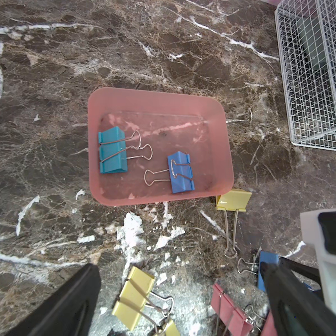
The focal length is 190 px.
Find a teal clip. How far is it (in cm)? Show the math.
Pixel: (112, 150)
Opposite edges: (123, 132), (127, 171)
Apparent size = √((127 - 123)² + (171 - 132)²) = 39 px
Real size ≈ 4.9 cm
Distance from the camera = focal length · real size / apparent size = 190 · 4.9 / 39 = 23.9 cm
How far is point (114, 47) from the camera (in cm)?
28.5
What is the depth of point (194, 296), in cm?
25.4
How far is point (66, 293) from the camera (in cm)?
7.1
